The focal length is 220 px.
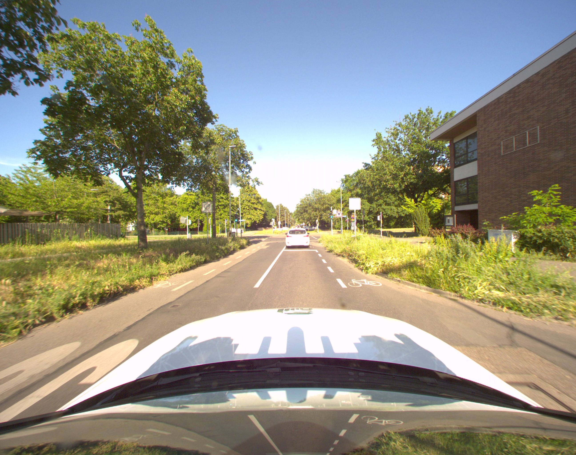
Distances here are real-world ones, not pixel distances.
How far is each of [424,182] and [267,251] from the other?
2176 centimetres

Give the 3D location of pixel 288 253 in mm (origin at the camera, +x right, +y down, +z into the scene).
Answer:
(-216, 1596, 12870)

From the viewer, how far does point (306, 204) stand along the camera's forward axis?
56079 millimetres

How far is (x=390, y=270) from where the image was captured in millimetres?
6401

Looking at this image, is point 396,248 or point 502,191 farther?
point 502,191

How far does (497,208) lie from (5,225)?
1186 inches

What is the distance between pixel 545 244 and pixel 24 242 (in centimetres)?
2625

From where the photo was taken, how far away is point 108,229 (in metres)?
19.0

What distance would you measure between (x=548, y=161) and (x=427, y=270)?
41.5 feet

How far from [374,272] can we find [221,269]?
5.67 metres

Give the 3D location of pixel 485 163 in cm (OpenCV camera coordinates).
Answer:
(1367, -439, 1526)

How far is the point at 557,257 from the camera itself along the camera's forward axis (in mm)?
7661

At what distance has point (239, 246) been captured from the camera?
1495cm

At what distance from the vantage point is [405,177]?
2434 cm

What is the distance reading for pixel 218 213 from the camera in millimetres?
62546

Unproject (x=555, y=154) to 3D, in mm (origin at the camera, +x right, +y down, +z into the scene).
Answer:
(13534, -3606, 11063)

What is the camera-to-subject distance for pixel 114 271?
646 cm

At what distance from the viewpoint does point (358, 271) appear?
294 inches

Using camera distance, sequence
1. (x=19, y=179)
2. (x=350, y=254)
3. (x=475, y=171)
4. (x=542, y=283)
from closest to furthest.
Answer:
(x=542, y=283)
(x=350, y=254)
(x=19, y=179)
(x=475, y=171)

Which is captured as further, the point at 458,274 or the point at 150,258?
the point at 150,258

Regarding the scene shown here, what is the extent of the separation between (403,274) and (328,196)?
51244 millimetres

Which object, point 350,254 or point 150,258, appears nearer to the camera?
point 150,258

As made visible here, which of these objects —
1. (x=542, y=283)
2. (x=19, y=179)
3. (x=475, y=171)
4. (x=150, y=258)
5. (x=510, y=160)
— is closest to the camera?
(x=542, y=283)
